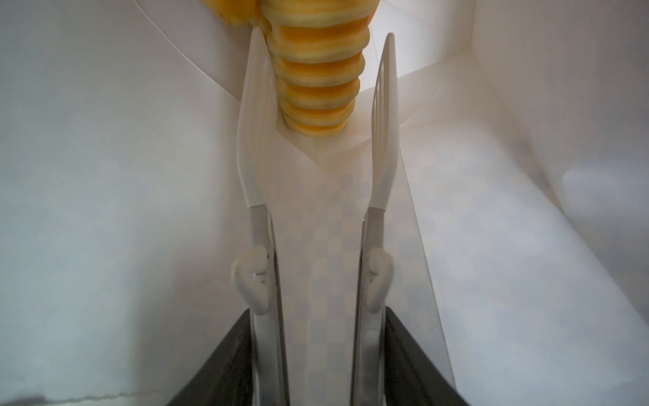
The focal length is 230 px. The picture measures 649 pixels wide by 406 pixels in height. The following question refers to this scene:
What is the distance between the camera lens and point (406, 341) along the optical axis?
73mm

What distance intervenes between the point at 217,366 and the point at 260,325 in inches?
0.64

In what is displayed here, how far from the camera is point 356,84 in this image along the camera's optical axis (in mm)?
161

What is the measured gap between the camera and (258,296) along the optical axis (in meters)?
0.08

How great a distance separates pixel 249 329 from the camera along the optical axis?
0.08 meters

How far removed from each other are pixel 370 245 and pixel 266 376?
0.181 feet

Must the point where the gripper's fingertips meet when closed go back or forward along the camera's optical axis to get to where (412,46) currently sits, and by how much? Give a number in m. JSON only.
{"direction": "forward", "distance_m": 0.091}

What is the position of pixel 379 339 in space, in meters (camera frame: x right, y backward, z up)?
(0.021, -0.077, -0.046)

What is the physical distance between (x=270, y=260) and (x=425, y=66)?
0.20 meters

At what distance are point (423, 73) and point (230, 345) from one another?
221mm

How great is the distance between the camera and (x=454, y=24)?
0.17 meters

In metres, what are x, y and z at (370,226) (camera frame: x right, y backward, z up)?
(0.021, -0.092, -0.012)

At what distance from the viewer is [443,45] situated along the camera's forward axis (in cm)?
18.2

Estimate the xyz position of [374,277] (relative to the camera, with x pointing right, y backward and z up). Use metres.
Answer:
(0.020, -0.081, -0.028)

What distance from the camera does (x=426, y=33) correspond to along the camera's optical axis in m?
0.18

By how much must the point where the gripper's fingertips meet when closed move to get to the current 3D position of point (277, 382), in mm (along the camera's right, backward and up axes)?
(-13, 19, -8)

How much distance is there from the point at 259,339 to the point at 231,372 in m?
0.01

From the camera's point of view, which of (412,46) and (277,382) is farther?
(412,46)

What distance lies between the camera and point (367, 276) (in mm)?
83

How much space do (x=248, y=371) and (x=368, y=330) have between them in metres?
0.04

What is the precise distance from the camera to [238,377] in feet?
0.24
